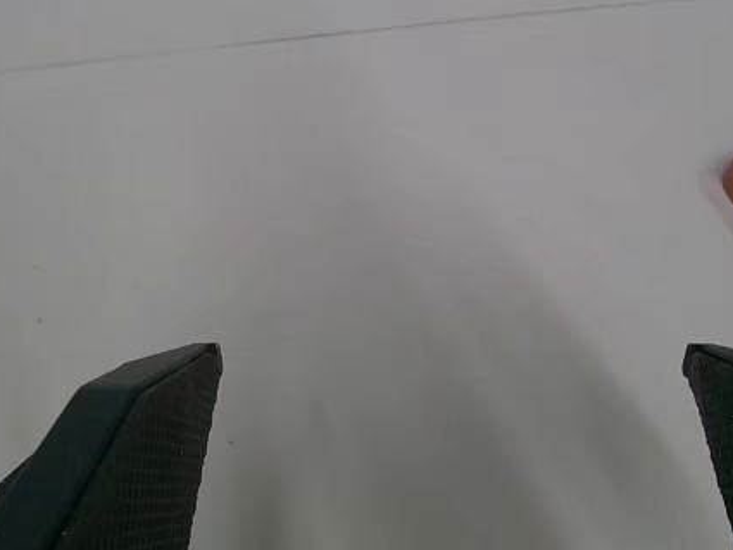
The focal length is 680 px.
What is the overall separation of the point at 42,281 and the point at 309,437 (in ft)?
0.307

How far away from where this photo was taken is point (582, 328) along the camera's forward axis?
0.606 ft

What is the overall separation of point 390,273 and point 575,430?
0.067 metres

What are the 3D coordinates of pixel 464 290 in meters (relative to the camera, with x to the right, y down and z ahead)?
(0.028, 0.005, 0.193)

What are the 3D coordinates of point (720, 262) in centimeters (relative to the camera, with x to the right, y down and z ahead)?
(10.8, -0.4, 20.4)

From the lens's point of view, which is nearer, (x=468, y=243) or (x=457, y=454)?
(x=457, y=454)

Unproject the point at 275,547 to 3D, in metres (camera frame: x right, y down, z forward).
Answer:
(-0.020, 0.060, 0.148)

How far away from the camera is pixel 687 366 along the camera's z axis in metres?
0.105

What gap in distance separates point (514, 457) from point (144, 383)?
0.349ft

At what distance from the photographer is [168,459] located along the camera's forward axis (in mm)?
81

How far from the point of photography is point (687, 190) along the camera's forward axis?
8.78 inches

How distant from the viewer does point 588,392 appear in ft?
0.561

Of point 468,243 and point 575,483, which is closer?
point 575,483

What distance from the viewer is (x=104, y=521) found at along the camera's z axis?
63 millimetres

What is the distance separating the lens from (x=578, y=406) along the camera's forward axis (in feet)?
0.552

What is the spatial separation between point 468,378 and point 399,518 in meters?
0.041

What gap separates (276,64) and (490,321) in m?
0.138

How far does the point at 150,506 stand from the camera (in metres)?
0.074

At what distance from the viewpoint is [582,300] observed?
0.628 ft

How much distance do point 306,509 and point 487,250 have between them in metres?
0.092
